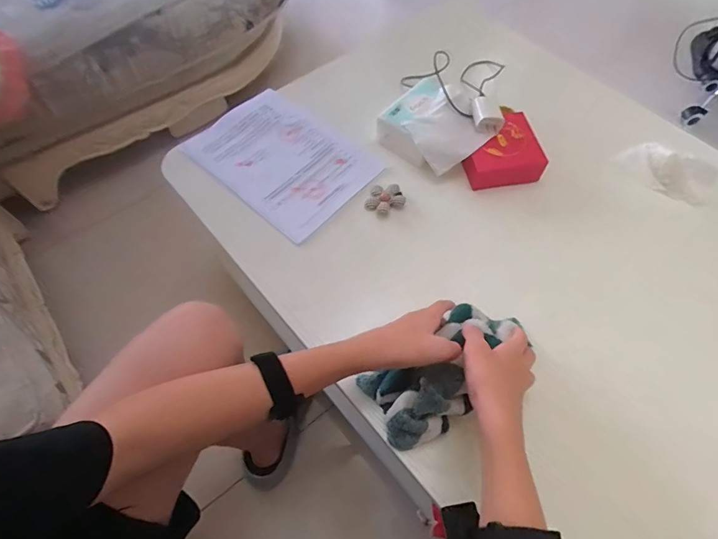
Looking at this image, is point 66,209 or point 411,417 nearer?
point 411,417

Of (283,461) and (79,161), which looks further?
(79,161)

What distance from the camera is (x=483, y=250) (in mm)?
678

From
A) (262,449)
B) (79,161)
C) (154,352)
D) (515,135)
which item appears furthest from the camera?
(79,161)

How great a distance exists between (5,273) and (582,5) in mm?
2428

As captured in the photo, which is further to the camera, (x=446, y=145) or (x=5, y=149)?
(x=5, y=149)

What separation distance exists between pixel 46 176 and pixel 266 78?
0.61 metres

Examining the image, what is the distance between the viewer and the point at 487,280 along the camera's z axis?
0.68 m

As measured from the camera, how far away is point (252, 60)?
111.8 centimetres

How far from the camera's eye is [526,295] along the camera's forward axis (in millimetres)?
665

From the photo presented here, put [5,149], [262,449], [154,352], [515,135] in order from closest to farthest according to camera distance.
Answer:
[154,352]
[515,135]
[262,449]
[5,149]

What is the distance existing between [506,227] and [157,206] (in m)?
0.88

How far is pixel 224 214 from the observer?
538mm

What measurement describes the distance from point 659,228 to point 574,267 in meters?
0.14

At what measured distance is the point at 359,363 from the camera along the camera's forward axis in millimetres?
411

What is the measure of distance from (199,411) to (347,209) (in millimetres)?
375

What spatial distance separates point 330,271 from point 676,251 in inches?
20.98

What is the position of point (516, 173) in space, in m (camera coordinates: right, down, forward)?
(0.250, -0.153, 0.652)

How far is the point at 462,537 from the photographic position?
35.3cm

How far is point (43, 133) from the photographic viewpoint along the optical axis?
2.882 feet

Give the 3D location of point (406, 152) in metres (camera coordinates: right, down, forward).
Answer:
(0.077, -0.188, 0.662)

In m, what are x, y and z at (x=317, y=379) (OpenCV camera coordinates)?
(-0.040, 0.107, 0.402)

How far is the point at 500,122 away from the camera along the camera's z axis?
649 mm
